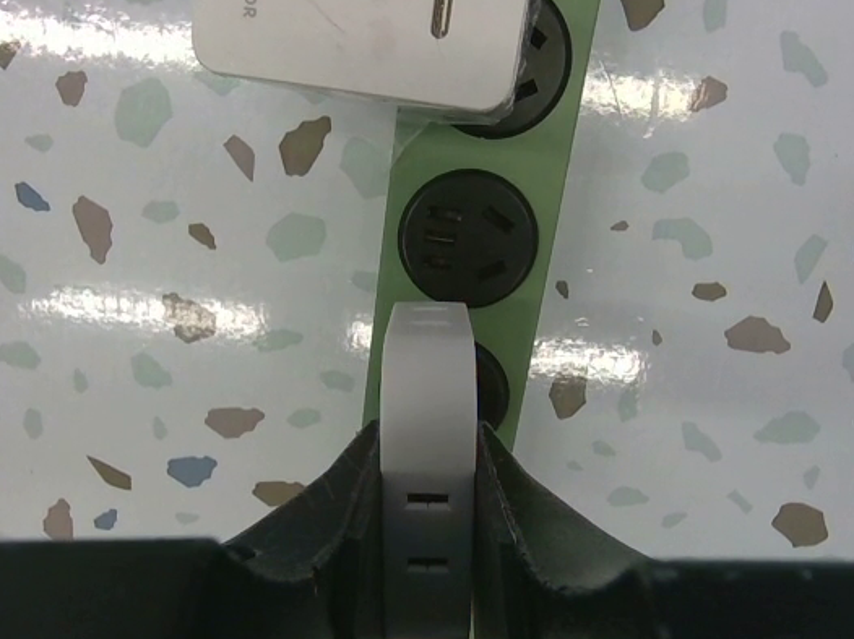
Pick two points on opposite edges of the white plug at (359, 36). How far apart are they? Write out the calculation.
True size ≈ 5.4 cm
Endpoints: (194, 36), (523, 36)
Size in the image = 523 − 194 = 329 px
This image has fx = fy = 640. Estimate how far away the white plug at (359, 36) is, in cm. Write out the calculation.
Depth = focal length × true size ÷ size in the image = 640 × 5.4 ÷ 329 = 10.5 cm
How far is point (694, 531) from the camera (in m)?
0.226
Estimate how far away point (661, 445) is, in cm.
21.7
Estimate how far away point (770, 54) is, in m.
0.177
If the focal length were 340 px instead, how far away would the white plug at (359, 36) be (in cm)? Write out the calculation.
Depth = focal length × true size ÷ size in the image = 340 × 5.4 ÷ 329 = 5.6 cm
